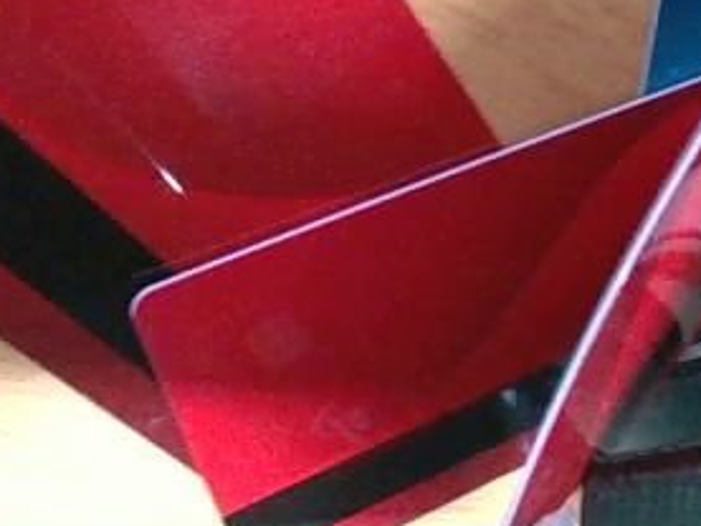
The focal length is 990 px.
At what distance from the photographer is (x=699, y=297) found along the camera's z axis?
13.1cm

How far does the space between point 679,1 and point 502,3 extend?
0.93 inches

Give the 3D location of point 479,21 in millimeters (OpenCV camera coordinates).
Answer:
(14, -26, 106)

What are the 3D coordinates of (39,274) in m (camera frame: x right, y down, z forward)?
(-0.031, 0.001, 0.103)

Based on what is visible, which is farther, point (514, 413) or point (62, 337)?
point (514, 413)

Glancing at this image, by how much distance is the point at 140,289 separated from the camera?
10.7 centimetres

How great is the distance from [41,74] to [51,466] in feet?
0.151

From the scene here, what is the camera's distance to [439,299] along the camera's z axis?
123 millimetres

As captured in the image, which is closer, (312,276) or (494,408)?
(312,276)

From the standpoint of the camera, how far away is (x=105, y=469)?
11.8 cm

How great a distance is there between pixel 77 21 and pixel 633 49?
0.204ft

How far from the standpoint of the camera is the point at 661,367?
133 mm

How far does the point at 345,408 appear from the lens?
0.412 feet

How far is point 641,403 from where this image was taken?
13.2 cm

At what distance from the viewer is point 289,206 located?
109 mm

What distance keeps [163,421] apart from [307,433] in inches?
0.73

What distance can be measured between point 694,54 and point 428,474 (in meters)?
0.066

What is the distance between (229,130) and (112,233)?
16mm

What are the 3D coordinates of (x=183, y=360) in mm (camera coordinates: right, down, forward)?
(-18, 11, 113)

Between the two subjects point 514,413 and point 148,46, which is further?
point 514,413

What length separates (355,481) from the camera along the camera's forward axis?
13.3 centimetres
